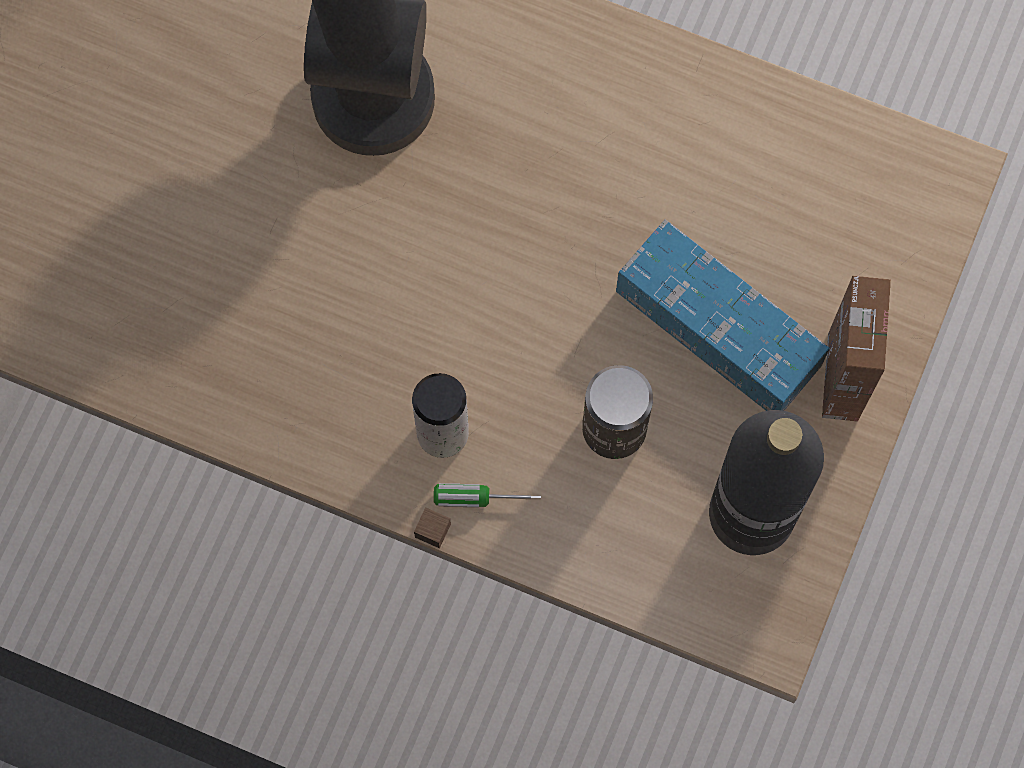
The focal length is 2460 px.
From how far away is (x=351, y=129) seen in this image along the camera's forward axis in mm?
2563

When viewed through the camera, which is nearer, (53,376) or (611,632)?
(53,376)

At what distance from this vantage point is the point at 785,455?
2200 millimetres

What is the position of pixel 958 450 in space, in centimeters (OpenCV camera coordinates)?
(62.7, 9.3, 345.4)

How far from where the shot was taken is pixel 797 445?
2185 mm

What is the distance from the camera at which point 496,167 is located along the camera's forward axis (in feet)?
8.49

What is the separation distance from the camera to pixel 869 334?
2.34 metres

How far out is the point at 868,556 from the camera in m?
3.41

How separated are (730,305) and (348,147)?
1.439ft

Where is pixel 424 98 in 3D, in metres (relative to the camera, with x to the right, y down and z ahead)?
(-0.092, -0.299, 2.573)

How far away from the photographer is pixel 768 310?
2.48 m

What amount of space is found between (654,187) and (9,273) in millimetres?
679

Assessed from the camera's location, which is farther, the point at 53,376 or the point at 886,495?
the point at 886,495

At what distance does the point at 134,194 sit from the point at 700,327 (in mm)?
613

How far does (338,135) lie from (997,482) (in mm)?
1292

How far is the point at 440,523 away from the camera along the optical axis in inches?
96.65

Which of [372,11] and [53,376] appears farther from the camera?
[53,376]
